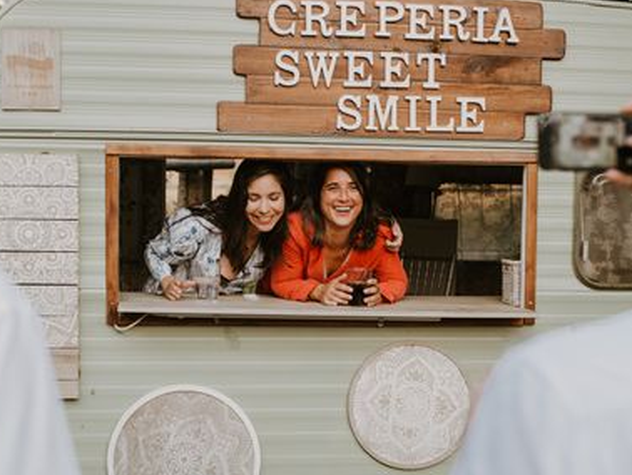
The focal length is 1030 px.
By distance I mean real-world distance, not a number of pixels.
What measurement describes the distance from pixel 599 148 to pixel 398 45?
10.4ft

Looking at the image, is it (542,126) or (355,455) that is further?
(355,455)

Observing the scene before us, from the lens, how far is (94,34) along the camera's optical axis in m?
4.39

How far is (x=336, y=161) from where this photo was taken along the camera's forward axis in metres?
4.75

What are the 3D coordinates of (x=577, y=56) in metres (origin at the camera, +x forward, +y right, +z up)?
(4.68, 1.17, 0.81)

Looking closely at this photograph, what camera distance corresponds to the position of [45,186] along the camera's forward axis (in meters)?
4.34

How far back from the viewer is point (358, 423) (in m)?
4.49

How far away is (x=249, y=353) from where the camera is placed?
4429mm

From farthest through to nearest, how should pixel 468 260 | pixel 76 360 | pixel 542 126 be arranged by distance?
pixel 468 260, pixel 76 360, pixel 542 126

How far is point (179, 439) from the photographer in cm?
438

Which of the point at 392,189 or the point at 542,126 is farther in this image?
the point at 392,189

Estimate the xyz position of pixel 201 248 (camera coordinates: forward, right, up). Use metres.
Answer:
(4.99, -0.56, -0.05)

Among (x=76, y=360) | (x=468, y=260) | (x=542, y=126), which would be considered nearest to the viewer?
(x=542, y=126)

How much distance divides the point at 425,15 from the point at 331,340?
147 cm

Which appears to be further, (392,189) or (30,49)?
(392,189)

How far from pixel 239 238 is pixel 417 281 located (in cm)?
159

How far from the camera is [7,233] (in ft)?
14.2

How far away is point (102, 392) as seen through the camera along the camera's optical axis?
4366mm

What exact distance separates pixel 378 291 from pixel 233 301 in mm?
654

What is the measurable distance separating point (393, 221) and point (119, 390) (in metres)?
1.69

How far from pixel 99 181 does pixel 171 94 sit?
0.48 m

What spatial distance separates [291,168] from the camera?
5868mm

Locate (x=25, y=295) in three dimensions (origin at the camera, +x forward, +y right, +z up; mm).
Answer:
(4318, -1225, -243)
